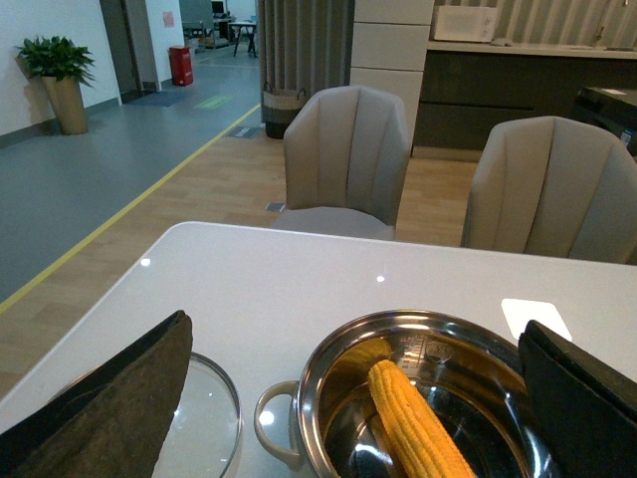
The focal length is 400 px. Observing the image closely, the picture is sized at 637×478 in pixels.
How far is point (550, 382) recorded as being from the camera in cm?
8.8

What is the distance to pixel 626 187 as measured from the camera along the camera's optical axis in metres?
1.07

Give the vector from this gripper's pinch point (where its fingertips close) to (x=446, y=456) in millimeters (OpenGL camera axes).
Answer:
(98, -154, -225)

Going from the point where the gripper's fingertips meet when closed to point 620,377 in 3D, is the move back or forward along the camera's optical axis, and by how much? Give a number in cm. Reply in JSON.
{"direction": "back", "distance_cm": 2.3}

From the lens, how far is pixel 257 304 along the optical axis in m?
0.66

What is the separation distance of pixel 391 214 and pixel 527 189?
482mm

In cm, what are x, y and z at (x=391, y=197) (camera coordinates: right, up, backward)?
(27.5, 17.5, -147.6)

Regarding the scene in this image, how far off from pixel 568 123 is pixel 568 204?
234mm

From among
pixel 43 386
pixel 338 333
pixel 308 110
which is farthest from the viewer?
pixel 308 110

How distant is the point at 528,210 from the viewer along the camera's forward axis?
119.2cm

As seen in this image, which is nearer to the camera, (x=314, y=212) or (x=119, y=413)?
(x=119, y=413)

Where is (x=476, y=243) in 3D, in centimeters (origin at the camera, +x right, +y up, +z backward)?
(47.1, 0.4, -117.7)

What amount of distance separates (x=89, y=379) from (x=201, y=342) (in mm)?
539

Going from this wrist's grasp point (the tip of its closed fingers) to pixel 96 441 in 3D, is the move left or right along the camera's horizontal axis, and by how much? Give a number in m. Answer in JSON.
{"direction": "left", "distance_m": 0.045}

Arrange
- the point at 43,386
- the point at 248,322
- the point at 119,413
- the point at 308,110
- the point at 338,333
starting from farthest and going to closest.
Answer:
the point at 308,110, the point at 248,322, the point at 43,386, the point at 338,333, the point at 119,413

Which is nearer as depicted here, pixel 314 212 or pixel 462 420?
pixel 462 420

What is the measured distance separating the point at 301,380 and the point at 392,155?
1.20 m

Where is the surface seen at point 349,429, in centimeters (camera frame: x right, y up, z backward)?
(3.3, -18.9, -40.6)

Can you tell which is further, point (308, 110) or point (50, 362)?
point (308, 110)

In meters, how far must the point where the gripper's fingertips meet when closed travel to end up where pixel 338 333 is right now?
0.30

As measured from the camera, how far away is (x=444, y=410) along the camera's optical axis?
0.42 meters

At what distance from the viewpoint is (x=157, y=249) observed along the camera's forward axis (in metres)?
0.80

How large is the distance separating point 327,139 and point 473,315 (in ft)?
3.48

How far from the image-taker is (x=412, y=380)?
428mm

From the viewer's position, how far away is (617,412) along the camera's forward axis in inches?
2.81

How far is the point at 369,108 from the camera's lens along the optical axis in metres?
1.49

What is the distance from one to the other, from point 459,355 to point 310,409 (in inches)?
6.86
